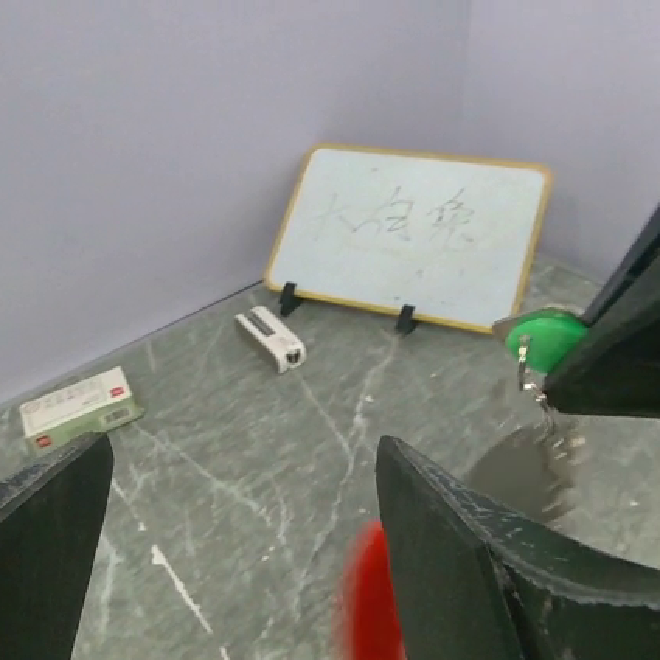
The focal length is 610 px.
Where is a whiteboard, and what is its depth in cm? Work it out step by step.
Location: (416, 235)
Edges: (279, 230), (533, 254)
Size in the image = sqrt((533 - 279)^2 + (254 - 230)^2) = 255 px
Real size: about 30.0 cm
Depth = focal length * real size / size in the image = 610 * 30.0 / 255 = 71.8 cm
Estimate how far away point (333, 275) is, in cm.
73.1
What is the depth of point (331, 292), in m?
0.72
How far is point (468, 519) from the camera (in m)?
0.09
